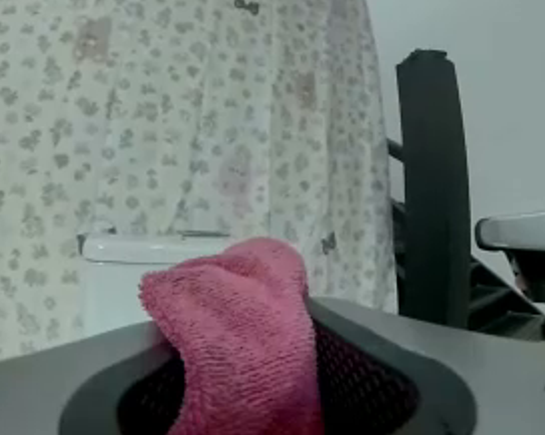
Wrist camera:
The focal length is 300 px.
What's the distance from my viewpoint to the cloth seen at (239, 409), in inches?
About 2.9 in.
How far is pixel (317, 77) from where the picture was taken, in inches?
About 33.3 in.
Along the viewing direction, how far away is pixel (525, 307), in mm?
About 1617 mm.
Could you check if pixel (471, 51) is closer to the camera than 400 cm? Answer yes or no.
Yes.
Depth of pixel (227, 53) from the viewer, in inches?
About 27.5 in.
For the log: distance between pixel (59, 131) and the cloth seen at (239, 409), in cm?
About 65.6 cm.
